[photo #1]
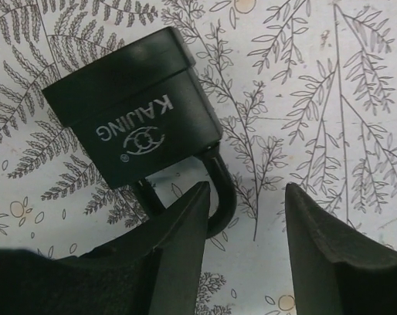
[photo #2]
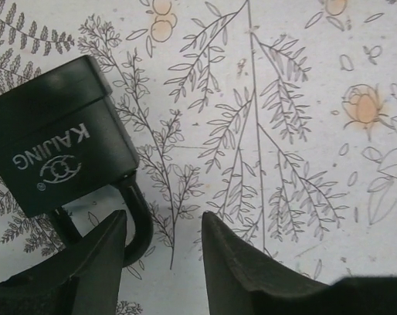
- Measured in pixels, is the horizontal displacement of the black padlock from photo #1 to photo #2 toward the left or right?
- left
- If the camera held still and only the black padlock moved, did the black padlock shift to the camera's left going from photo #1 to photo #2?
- yes
